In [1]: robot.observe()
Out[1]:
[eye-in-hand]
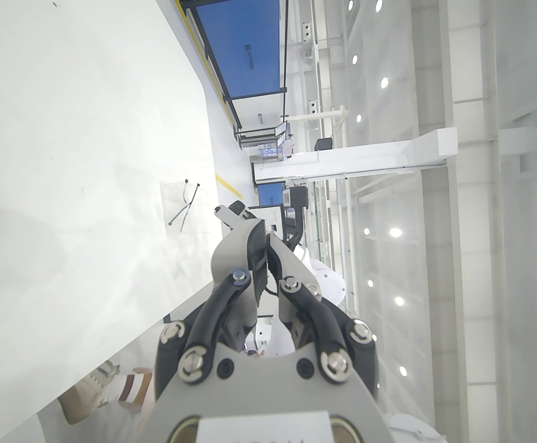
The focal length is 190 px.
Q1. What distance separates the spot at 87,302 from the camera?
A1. Somewhere near 0.18 m.

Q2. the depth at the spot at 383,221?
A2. I'd estimate 3.66 m.

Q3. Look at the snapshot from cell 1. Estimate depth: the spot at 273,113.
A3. That's 2.48 m.

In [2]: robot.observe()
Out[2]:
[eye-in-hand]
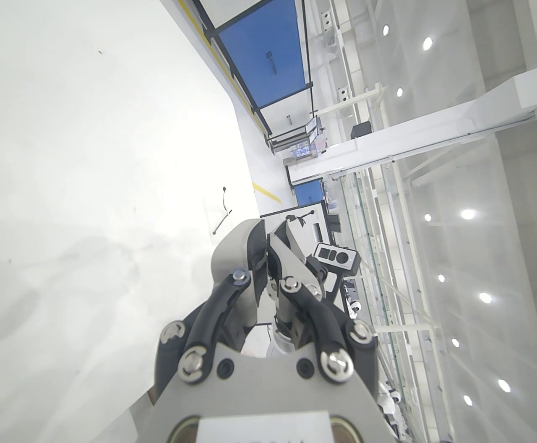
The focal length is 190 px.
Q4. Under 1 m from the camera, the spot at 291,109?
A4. no

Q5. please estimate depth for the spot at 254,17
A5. Approximately 1.41 m.

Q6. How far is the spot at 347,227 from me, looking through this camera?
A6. It's roughly 4.23 m from the lens.

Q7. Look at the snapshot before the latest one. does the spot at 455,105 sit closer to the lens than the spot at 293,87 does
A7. yes

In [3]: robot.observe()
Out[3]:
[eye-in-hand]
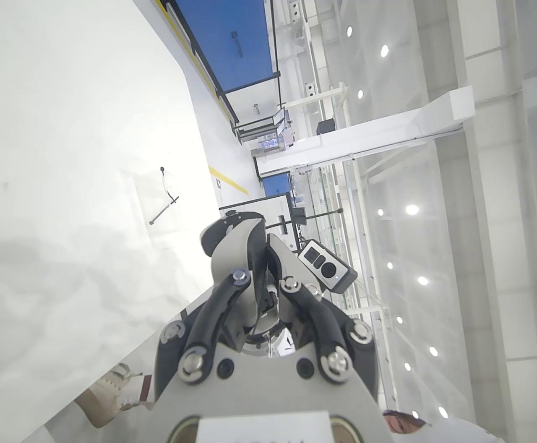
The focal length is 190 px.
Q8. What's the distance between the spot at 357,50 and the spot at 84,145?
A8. About 4.89 m, straight-line.

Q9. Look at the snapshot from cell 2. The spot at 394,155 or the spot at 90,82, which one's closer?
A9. That's the spot at 90,82.

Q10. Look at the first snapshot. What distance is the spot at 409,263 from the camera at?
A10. Looks like 3.24 m.

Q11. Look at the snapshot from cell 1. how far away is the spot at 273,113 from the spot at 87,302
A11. Close to 2.80 m.

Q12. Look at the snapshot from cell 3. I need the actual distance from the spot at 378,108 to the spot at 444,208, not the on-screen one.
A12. Best guess: 1.99 m.

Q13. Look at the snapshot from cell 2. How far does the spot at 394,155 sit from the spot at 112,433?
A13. ~3.56 m

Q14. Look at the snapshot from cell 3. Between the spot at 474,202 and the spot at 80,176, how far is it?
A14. About 4.04 m.

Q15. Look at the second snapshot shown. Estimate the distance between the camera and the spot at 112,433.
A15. 0.15 m.

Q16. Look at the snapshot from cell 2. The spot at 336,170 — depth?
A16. Close to 3.19 m.

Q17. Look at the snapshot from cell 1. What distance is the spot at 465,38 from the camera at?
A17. It's roughly 2.55 m from the lens.

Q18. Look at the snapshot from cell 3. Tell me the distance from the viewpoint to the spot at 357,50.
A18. 3.42 m or so.

